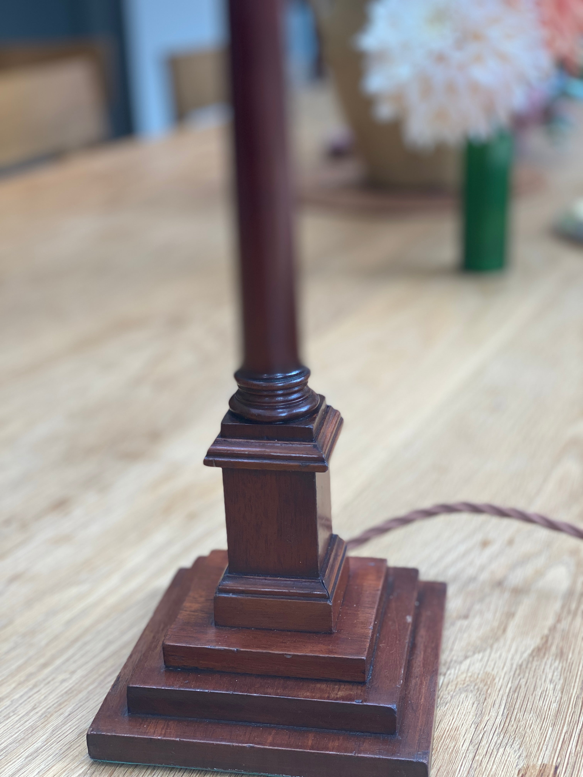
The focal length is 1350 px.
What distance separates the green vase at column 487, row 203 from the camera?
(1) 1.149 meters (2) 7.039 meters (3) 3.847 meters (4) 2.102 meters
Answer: 1
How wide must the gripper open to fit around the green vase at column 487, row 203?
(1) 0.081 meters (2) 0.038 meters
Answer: 2
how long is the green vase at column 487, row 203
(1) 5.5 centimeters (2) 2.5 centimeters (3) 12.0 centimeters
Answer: 3
